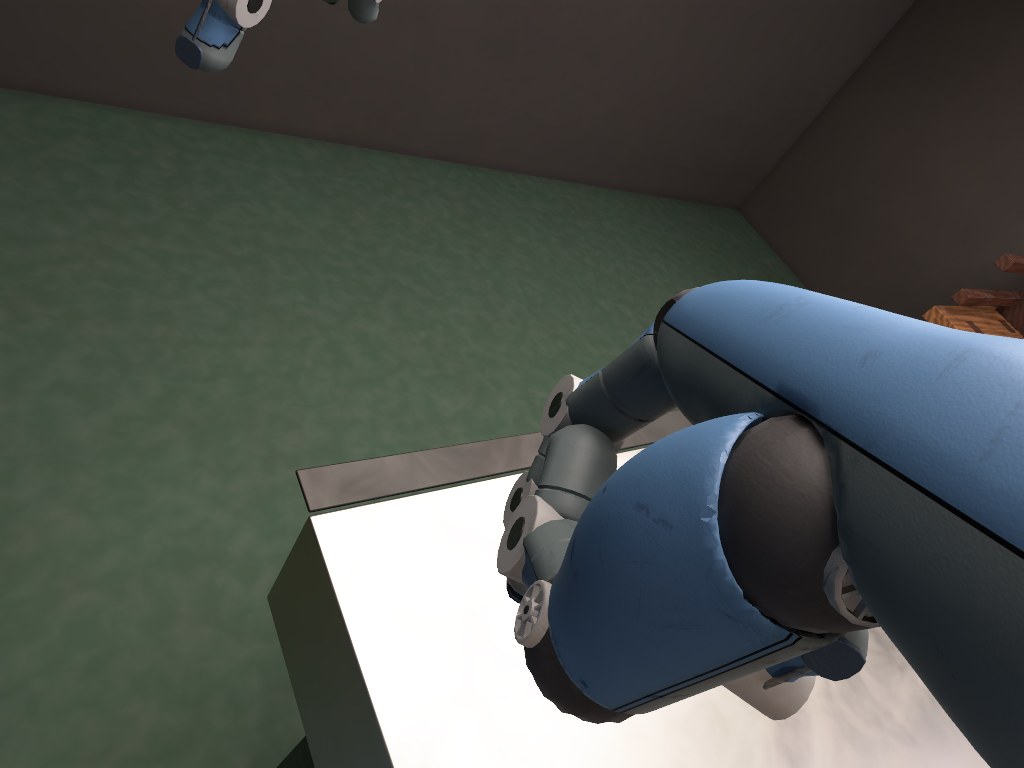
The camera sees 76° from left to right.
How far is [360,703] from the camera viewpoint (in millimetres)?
349

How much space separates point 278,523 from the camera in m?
1.209

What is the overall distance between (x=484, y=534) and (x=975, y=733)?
0.374 metres

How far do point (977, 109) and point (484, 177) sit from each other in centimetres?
206.5

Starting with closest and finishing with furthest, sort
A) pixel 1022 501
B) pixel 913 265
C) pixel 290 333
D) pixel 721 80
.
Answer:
1. pixel 1022 501
2. pixel 290 333
3. pixel 721 80
4. pixel 913 265

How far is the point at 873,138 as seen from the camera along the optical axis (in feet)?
9.816

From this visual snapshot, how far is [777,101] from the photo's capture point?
9.705 ft

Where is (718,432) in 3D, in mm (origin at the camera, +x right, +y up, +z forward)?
(39, -9, 121)

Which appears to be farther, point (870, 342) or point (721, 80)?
point (721, 80)

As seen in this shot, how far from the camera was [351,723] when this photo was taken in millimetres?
360

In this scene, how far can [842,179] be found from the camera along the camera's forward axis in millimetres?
3112

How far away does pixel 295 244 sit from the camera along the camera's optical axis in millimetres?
1719

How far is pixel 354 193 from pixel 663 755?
6.159ft

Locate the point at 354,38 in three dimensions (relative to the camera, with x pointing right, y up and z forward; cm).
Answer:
(-45.4, 99.6, 187.1)

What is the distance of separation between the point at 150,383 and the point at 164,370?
0.140ft

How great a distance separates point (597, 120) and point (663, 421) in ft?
7.312

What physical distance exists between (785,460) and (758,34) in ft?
9.766

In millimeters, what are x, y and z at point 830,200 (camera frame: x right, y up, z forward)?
(1552, 894, 3163)

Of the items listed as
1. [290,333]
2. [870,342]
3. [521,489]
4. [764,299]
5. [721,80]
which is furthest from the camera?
[721,80]

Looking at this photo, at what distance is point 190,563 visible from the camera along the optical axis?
1.093 m

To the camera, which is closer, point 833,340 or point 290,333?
point 833,340

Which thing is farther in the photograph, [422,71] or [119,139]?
[422,71]

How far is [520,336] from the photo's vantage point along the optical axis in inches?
75.60
